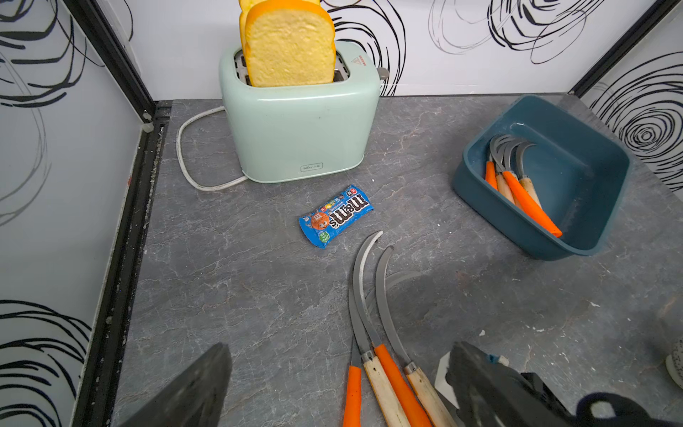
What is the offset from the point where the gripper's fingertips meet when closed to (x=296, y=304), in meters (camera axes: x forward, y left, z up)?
(0.240, 0.060, -0.067)

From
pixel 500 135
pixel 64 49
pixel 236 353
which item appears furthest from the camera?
pixel 500 135

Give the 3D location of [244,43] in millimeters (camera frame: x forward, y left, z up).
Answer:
(263, 104, 177)

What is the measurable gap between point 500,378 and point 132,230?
19.81 inches

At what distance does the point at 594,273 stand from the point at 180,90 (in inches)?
34.49

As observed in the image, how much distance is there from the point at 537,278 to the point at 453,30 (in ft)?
1.70

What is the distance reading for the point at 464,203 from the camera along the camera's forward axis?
18.21 inches

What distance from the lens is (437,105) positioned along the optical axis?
606mm

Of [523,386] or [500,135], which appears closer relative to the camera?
[523,386]

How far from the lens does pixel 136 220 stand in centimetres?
38.6

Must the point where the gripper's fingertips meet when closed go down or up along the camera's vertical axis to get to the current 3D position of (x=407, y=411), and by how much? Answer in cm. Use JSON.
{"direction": "down", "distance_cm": 16.6}

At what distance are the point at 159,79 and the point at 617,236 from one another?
974mm

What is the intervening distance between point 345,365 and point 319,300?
0.273 feet

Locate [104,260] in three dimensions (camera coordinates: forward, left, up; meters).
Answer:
(0.365, 0.359, -0.065)

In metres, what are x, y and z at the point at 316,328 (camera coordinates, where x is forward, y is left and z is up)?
(0.325, 0.031, -0.144)

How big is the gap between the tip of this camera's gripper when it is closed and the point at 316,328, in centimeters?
25.0

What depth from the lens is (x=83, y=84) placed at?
36.6cm

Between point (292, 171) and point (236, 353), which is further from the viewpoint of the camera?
point (292, 171)

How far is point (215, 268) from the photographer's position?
0.34 meters

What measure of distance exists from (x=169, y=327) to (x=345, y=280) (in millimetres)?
236

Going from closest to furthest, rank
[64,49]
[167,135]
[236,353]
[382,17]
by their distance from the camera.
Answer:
1. [236,353]
2. [64,49]
3. [167,135]
4. [382,17]

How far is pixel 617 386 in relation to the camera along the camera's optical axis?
1.116 feet

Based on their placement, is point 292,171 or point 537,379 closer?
point 537,379

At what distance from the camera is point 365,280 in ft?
1.19

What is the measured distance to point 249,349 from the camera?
0.30 m

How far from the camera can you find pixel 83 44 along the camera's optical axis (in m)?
0.38

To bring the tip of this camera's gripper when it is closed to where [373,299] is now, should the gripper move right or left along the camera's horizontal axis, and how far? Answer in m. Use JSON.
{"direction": "right", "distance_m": 0.050}
